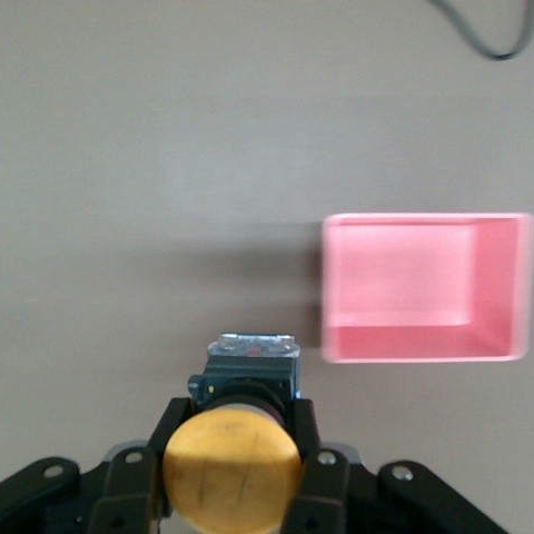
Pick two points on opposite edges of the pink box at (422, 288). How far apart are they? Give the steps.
Real span ≈ 18.7 cm
Edge pixels: (323, 288), (530, 288)
Span in pixels = 530 − 323 = 207 px
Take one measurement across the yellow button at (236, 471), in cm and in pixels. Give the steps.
Real span ≈ 3.7 cm
Edge pixels: (162, 471), (299, 471)
Span in pixels = 299 − 162 = 137 px
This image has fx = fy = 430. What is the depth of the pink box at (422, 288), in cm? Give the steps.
Depth = focal length × real span ÷ span in pixels = 430 × 18.7 ÷ 207 = 38.8 cm
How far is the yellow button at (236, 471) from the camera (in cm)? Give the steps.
Depth = focal length × real span ÷ span in pixels = 430 × 3.7 ÷ 137 = 11.6 cm
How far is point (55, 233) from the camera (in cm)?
36.9
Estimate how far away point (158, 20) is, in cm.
34.9
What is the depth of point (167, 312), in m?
0.379
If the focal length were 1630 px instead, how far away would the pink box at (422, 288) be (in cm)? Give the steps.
Depth = focal length × real span ÷ span in pixels = 1630 × 18.7 ÷ 207 = 147.3 cm
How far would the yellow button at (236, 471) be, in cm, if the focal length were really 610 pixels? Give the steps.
Depth = focal length × real span ÷ span in pixels = 610 × 3.7 ÷ 137 = 16.5 cm
